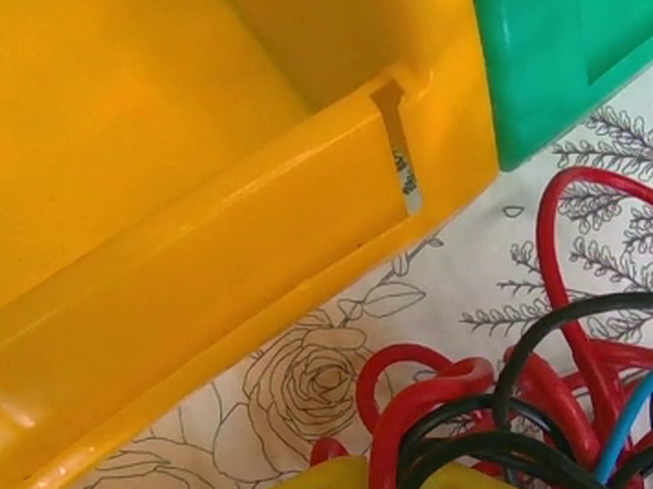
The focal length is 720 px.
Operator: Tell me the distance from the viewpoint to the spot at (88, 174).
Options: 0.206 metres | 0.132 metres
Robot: 0.132 metres
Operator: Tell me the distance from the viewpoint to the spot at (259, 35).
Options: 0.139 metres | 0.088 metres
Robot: 0.139 metres
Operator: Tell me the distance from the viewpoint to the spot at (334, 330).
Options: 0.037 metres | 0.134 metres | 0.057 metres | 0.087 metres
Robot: 0.134 metres
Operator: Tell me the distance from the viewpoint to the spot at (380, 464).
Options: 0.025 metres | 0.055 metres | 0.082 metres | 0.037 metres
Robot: 0.082 metres
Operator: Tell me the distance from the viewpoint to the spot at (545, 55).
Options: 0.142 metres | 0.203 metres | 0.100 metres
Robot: 0.100 metres
